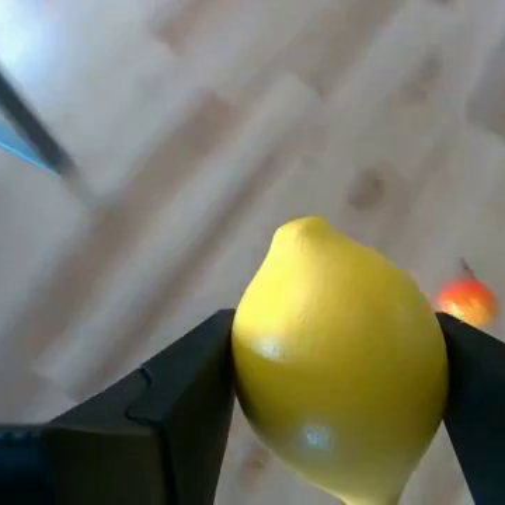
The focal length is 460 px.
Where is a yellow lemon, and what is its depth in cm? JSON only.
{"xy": [338, 348], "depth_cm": 7.9}
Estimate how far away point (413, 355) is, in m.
0.08
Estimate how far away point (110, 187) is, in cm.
32.3
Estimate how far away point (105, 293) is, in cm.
29.7
